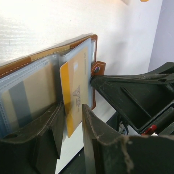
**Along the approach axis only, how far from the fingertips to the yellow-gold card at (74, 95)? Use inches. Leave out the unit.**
0.6

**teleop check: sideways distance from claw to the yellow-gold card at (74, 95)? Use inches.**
right by 0.1

